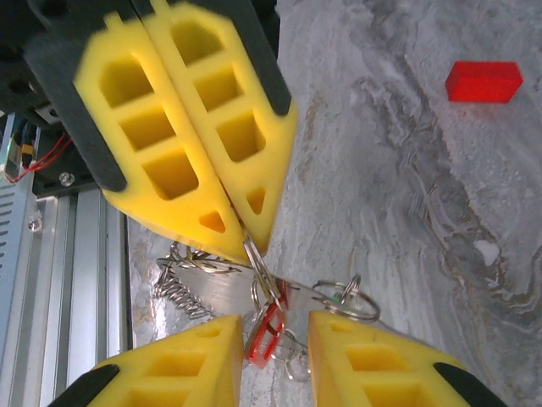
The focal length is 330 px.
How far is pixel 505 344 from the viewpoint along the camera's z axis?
0.768 feet

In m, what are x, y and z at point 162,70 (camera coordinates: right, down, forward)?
(-0.025, -0.031, 0.076)

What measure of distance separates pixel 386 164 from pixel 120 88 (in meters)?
0.279

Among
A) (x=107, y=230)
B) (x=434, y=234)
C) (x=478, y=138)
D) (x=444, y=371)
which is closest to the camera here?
(x=444, y=371)

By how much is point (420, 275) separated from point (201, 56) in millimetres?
244

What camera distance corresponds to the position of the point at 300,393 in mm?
226

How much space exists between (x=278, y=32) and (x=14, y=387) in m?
0.297

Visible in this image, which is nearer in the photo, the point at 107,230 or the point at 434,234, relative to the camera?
the point at 434,234

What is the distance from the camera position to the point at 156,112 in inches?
3.02

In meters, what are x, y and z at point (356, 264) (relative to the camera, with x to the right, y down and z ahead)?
(0.069, 0.049, 0.270)

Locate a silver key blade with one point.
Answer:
(216, 292)

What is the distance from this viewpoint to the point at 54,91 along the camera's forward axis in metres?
0.072

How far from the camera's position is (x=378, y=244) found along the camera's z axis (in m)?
0.277

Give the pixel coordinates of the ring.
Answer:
(255, 256)

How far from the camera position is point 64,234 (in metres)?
0.300

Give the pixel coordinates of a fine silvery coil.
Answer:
[174, 292]

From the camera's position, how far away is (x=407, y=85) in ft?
1.207

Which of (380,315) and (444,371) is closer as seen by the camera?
(444,371)

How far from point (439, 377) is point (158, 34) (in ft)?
0.299

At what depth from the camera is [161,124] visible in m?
0.080
